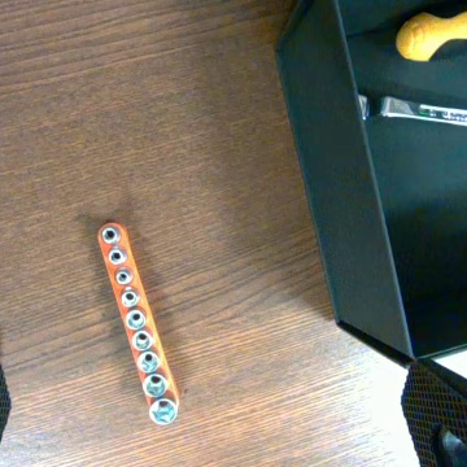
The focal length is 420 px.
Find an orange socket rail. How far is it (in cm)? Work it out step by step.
Location: (113, 239)
Edge pixels: (110, 224), (169, 421)
Apparent span = sqrt((169 - 110)**2 + (421 - 224)**2) = 206 px
True span ~ 11.9 cm
Depth = focal length * true span / apparent span = 420 * 11.9 / 206 = 24.3 cm
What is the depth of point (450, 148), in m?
0.273
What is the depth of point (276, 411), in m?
0.270
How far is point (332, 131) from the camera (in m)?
0.212
